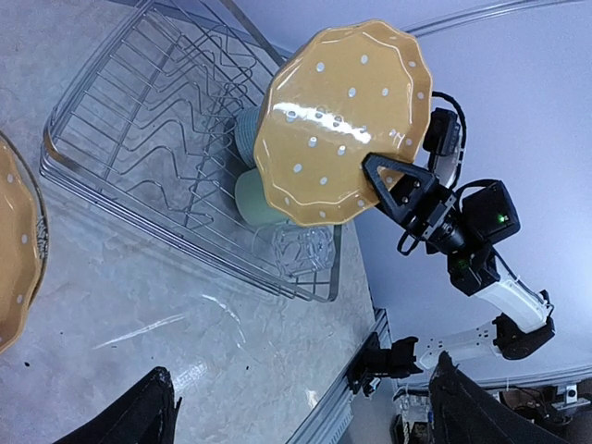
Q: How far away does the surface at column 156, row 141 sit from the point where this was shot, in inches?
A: about 14.4 in
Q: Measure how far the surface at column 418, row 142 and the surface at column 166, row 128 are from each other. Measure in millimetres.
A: about 299 mm
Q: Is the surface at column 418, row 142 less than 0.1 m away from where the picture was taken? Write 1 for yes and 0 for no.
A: 0
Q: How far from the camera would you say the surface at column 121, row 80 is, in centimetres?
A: about 32.6 cm
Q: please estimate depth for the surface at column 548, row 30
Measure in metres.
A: about 0.547 m
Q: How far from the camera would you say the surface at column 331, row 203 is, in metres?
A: about 0.316 m
